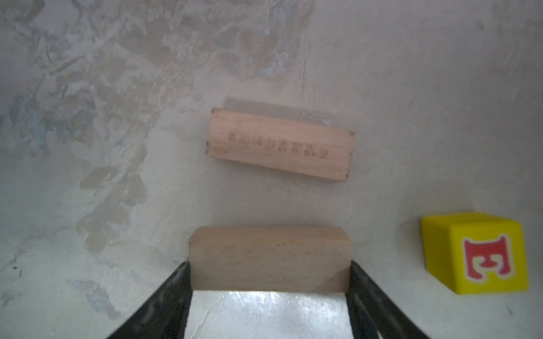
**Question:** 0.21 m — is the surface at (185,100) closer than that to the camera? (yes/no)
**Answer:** yes

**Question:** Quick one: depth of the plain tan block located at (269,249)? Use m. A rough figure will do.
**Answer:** about 0.09 m

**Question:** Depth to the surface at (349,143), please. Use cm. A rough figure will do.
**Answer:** about 9 cm

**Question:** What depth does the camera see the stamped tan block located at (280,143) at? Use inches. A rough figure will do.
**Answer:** about 4 in

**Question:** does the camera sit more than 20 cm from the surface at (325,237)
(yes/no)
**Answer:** no

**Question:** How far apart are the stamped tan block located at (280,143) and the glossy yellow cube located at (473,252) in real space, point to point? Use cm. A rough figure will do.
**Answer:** about 10 cm

